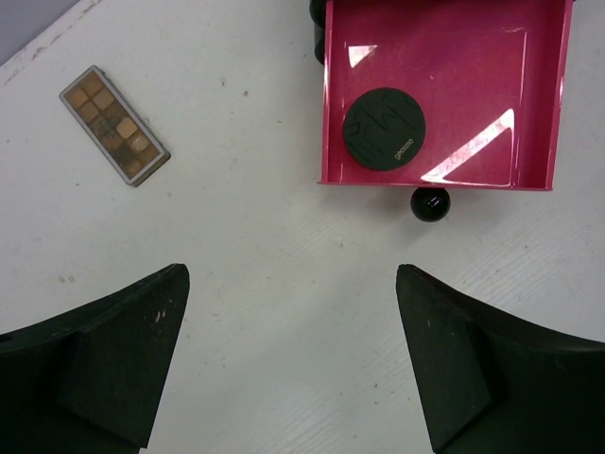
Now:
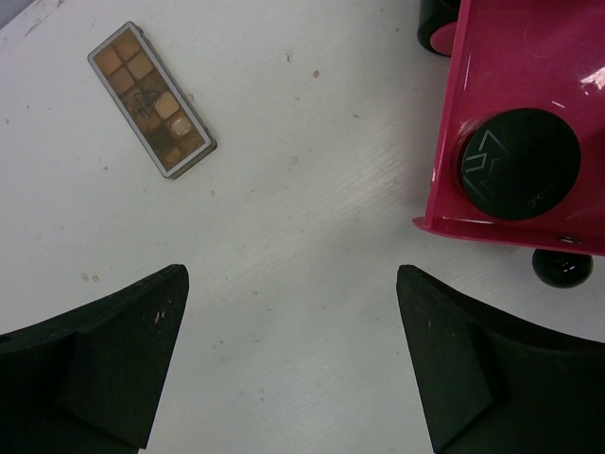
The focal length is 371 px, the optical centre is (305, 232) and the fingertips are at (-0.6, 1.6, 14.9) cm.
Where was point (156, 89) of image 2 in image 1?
[117, 115]
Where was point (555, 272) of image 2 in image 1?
[426, 210]
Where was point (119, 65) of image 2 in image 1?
[86, 100]
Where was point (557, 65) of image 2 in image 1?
[402, 59]
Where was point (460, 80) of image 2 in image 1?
[334, 73]
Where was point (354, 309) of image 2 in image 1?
[293, 276]
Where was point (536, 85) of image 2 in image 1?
[388, 72]
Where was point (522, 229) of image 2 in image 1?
[394, 175]
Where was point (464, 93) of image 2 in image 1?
[338, 82]
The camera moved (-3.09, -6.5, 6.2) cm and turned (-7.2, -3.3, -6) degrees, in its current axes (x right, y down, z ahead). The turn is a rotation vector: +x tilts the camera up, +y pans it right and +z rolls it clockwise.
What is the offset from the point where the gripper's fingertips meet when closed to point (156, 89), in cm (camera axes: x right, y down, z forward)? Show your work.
In image 1: (117, 115)
Lens distortion: small
Corrected for the turn = (117, 115) rotated by (7.2, 3.3, 6) degrees = (150, 47)
Parallax in y = 47 − 89 = -42 px
Pixels from centre = 47 − 232 = -185 px
Depth = (focal length × move down − pixels from centre × move ahead) ÷ parallax = (371 × (-6.5) − (-185) × 6.2) ÷ (-42) = (-2411.5 − (-1147)) ÷ (-42) = -1264.5 ÷ (-42) = 30.1 cm
Right of the camera ≈ -12.2 cm
Down from the camera ≈ -11.7 cm
Offset = (right, down, depth) − fingertips = (-12.2, -11.7, 30.1) − (-0.6, 1.6, 14.9) = (-11.6, -13.3, 15.2) cm
Would the fingertips close on that exact spot? no
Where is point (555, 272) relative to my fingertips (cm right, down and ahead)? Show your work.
In image 1: (426, 210)
Lens distortion: small
Corrected for the turn = (426, 210) rotated by (7.2, 3.3, 6) degrees = (456, 176)
Parallax in x = 456 − 555 = -99 px
Pixels from centre = 456 − 305 = 151 px
Depth = (focal length × move right − pixels from centre × move ahead) ÷ parallax = (371 × (-3.09) − 151 × 6.2) ÷ (-99) = (-1146.39 − 936.2) ÷ (-99) = -2082.59 ÷ (-99) = 21.0 cm
Right of the camera ≈ 14.4 cm
Down from the camera ≈ 2.3 cm
Offset = (right, down, depth) − fingertips = (14.4, 2.3, 21.0) − (-0.6, 1.6, 14.9) = (15.0, 0.7, 6.1) cm
Would the fingertips close on that exact spot? no
